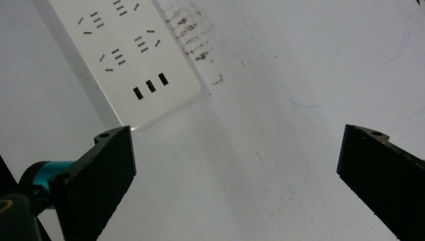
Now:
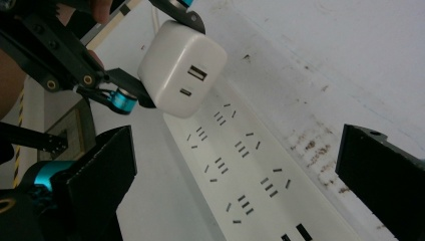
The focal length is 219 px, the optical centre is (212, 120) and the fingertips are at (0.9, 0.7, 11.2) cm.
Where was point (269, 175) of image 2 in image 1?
[143, 34]
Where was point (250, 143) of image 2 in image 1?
[129, 3]
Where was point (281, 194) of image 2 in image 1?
[150, 50]
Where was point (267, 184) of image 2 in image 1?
[140, 41]
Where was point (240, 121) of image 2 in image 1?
out of view
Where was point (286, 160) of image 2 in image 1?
[159, 24]
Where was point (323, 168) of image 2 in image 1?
[188, 41]
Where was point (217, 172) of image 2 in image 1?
[92, 25]
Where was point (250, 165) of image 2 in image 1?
[126, 23]
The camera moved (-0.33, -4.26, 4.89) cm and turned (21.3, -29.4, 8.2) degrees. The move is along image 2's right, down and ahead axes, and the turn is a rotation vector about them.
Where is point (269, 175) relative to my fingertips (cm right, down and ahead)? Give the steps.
In image 1: (143, 34)
Lens distortion: small
Without the rotation = (143, 34) rotated by (-21.3, 29.4, -8.2) degrees = (255, 124)
Disparity in y = 124 − 175 = -51 px
Pixels from centre = 124 − 120 = 4 px
Depth = (focal length × move down − pixels from centre × move ahead) / disparity = (219 × (-4.26) − 4 × 4.89) / (-51) = (-932.94 − 19.56) / (-51) = -952.5 / (-51) = 18.7 cm
Right of the camera = (x − centre x) × depth / focal length = (269 − 212) × 18.7 / 219 = 4.9 cm
Down from the camera = (y − centre y) × depth / focal length = (175 − 120) × 18.7 / 219 = 4.7 cm
From the fingertips = (right, down, depth) − fingertips = (4.9, 4.7, 18.7) − (0.9, 0.7, 11.2) = (4.0, 4.0, 7.5) cm
Would the fingertips close on that exact spot? no
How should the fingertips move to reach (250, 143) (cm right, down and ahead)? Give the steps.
In image 1: (129, 3)
Lens distortion: small
Without the rotation = (129, 3) rotated by (-21.3, 29.4, -8.2) degrees = (241, 102)
Disparity in y = 102 − 143 = -41 px
Pixels from centre = 102 − 120 = -18 px
Depth = (focal length × move down − pixels from centre × move ahead) / disparity = (219 × (-4.26) − (-18) × 4.89) / (-41) = (-932.94 − (-88.02)) / (-41) = -844.92 / (-41) = 20.6 cm
Right of the camera = (x − centre x) × depth / focal length = (250 − 212) × 20.6 / 219 = 3.6 cm
Down from the camera = (y − centre y) × depth / focal length = (143 − 120) × 20.6 / 219 = 2.2 cm
From the fingertips = (right, down, depth) − fingertips = (3.6, 2.2, 20.6) − (0.9, 0.7, 11.2) = (2.7, 1.5, 9.4) cm
Would the fingertips close on that exact spot? no
